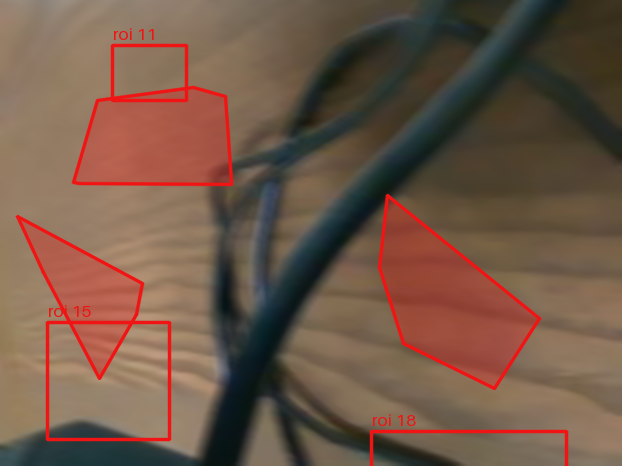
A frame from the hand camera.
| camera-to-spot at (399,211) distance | 26.4 cm |
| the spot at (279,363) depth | 34.1 cm |
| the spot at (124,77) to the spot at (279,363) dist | 17.5 cm |
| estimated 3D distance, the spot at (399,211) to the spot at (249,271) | 10.2 cm |
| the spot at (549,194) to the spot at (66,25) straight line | 35.5 cm |
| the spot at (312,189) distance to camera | 30.3 cm |
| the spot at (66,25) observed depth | 49.3 cm |
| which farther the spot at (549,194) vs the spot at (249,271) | The spot at (249,271) |
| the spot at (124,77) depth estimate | 43.1 cm |
